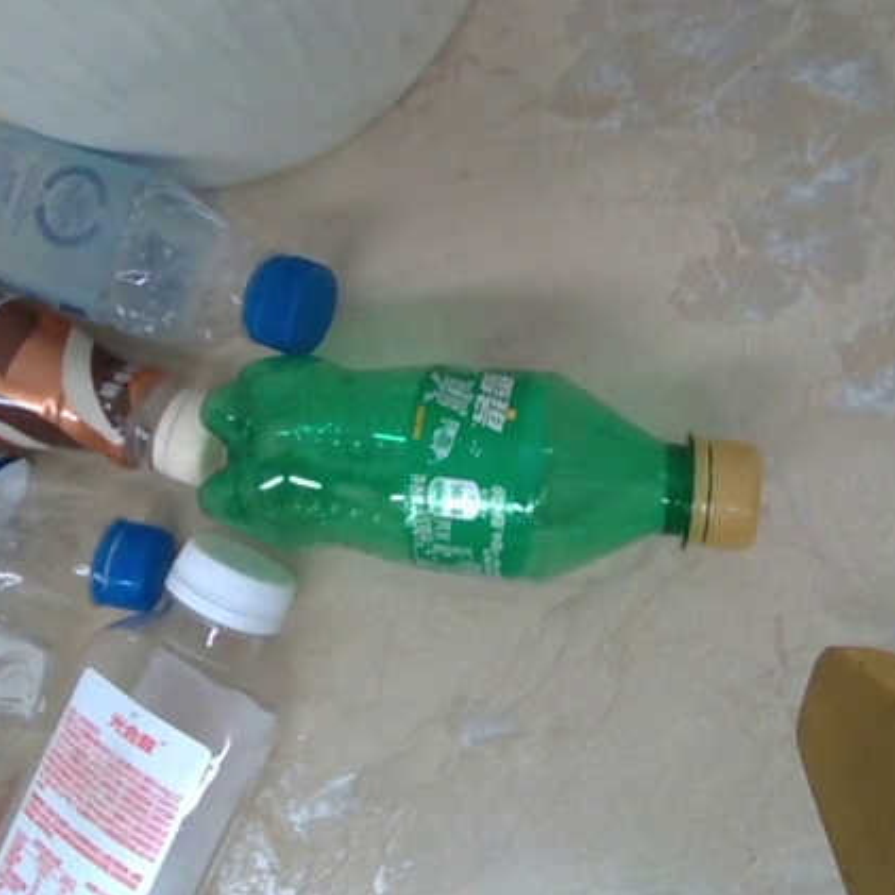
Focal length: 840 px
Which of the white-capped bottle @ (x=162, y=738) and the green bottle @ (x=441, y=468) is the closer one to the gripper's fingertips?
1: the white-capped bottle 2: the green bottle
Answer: 2
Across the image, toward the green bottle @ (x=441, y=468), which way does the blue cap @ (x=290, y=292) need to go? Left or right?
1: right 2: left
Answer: 1
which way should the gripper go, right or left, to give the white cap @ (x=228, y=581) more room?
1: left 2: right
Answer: 2
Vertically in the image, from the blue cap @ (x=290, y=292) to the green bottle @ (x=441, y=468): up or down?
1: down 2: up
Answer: 1
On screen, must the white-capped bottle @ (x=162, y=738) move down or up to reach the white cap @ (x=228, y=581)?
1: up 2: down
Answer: 1
